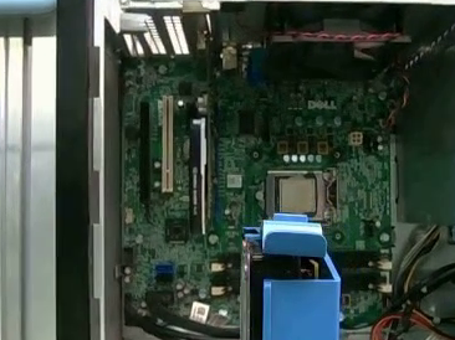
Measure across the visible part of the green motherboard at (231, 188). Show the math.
Actual span ≈ 24.3 cm
Opposite edges: (123, 190), (389, 187)
Span in pixels = √((389 - 123)² + (190 - 187)²) = 266 px
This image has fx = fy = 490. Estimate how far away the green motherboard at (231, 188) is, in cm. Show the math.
Depth = focal length × actual span / span in pixels = 490 × 24.3 / 266 = 44.8 cm
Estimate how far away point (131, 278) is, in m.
0.44
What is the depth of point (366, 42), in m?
0.34
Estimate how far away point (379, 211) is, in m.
0.45
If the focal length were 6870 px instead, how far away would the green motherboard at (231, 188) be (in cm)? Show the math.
Depth = focal length × actual span / span in pixels = 6870 × 24.3 / 266 = 627.6 cm
